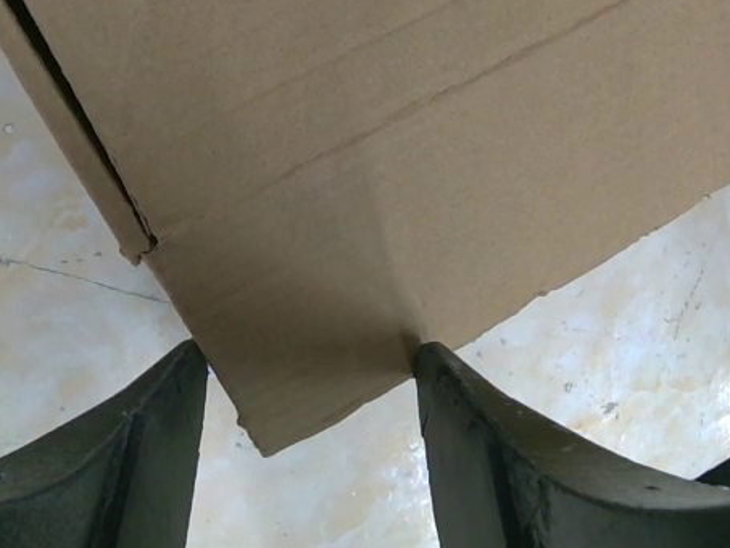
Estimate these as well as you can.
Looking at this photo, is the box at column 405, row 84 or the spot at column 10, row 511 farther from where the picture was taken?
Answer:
The box at column 405, row 84.
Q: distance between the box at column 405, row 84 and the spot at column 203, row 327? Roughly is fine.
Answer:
About 3 inches.
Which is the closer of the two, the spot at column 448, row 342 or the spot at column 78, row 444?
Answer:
The spot at column 78, row 444.
